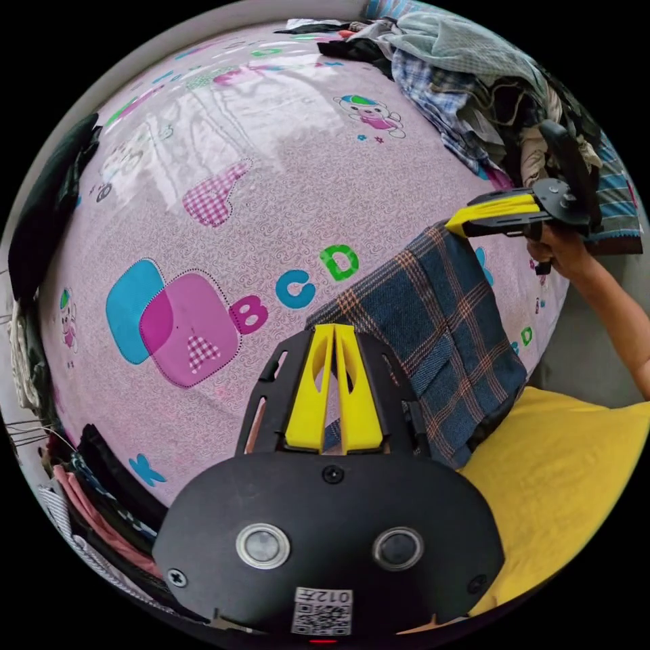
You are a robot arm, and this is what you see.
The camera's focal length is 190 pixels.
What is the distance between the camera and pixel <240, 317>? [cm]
26.1cm

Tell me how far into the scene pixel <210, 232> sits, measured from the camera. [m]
0.237m

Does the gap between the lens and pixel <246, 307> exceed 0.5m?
no

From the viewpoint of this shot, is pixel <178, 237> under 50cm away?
yes

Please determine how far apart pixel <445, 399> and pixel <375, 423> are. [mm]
268mm

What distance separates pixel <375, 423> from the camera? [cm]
6.8cm

